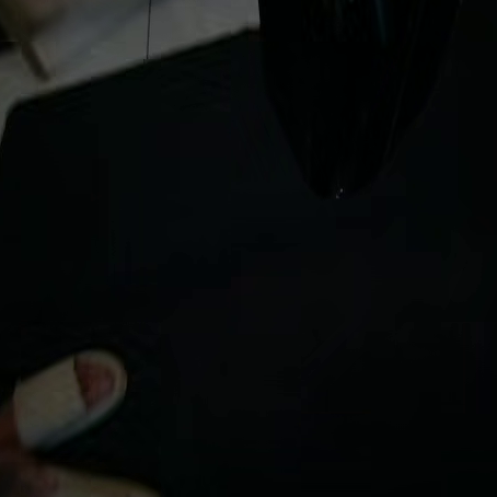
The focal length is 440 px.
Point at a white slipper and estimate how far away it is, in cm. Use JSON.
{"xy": [51, 414], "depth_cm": 47.2}
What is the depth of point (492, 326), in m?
0.420
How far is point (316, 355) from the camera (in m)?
0.448
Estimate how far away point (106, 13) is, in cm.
87.4
